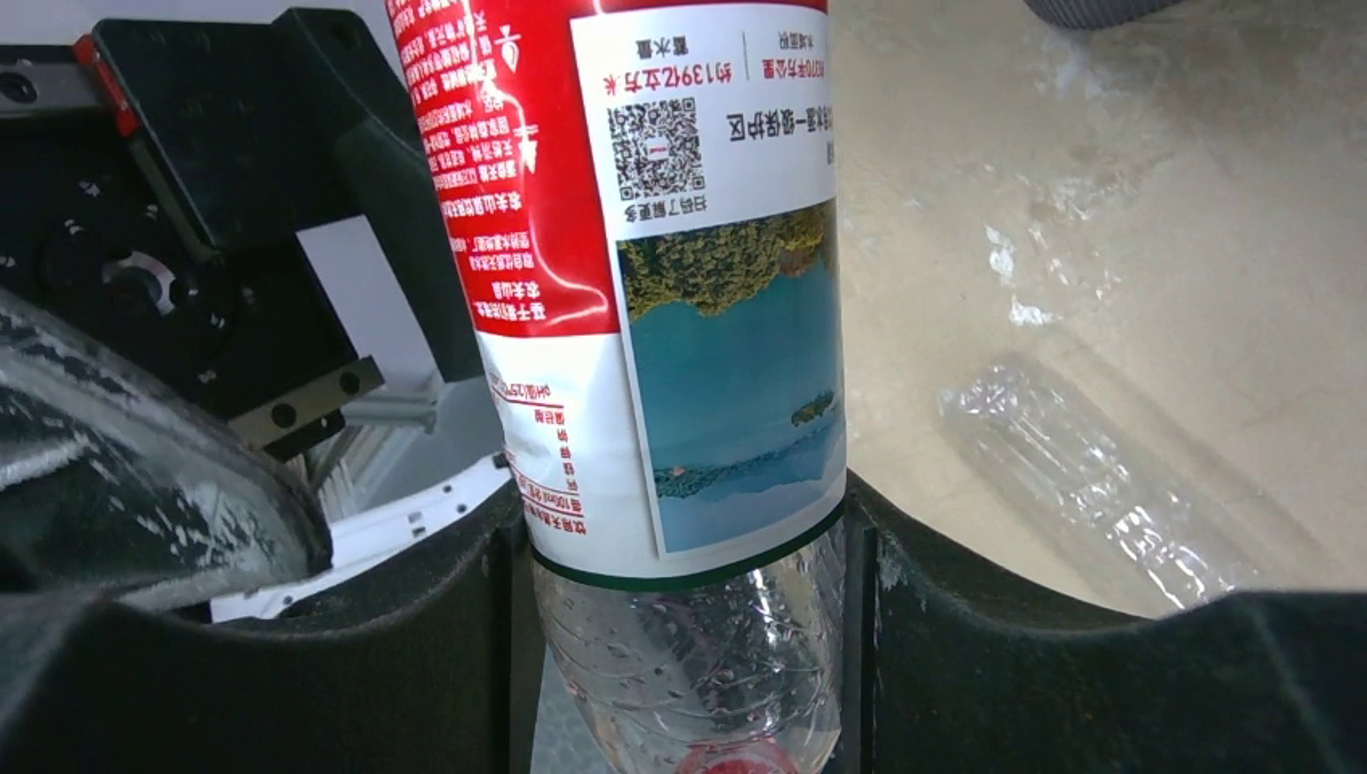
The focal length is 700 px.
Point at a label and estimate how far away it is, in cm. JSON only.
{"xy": [639, 205], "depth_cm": 8.1}
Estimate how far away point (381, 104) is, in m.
0.171
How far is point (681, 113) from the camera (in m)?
0.079
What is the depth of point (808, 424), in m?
0.098
